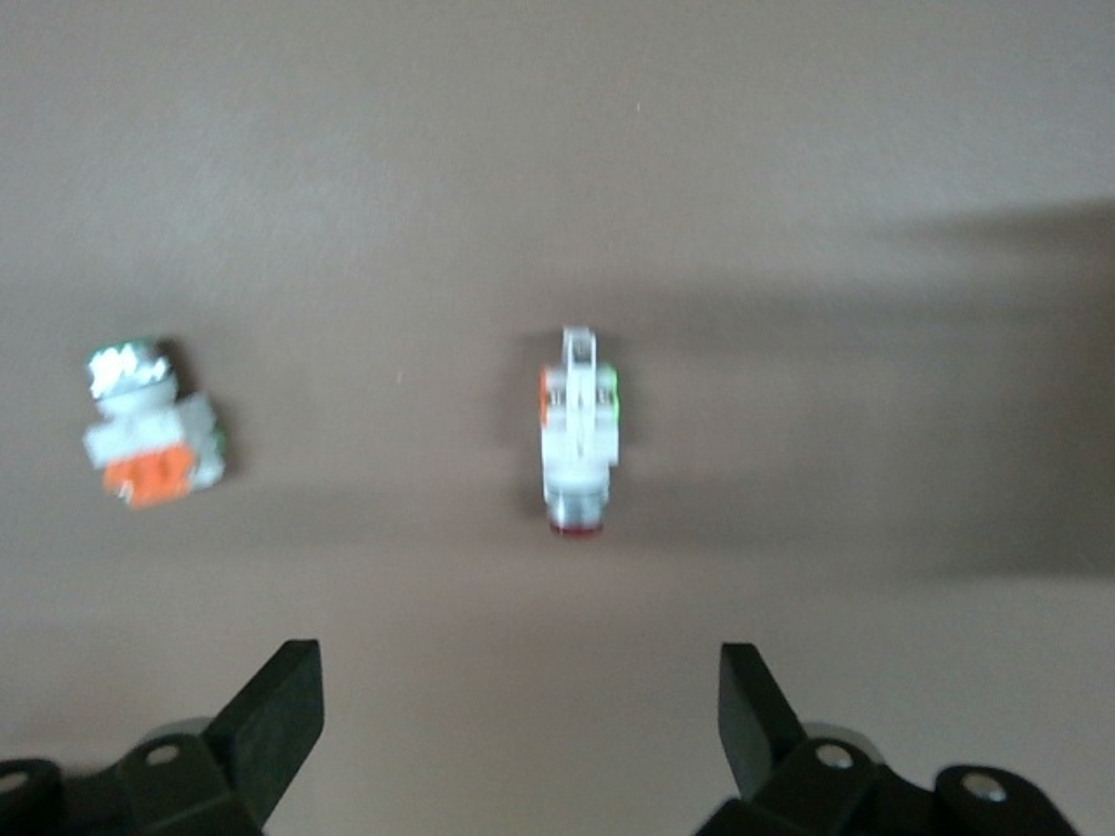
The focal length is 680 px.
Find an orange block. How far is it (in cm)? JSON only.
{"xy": [154, 439], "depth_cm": 26.6}
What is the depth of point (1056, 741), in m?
0.356
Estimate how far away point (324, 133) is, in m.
0.266
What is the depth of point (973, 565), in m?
0.328
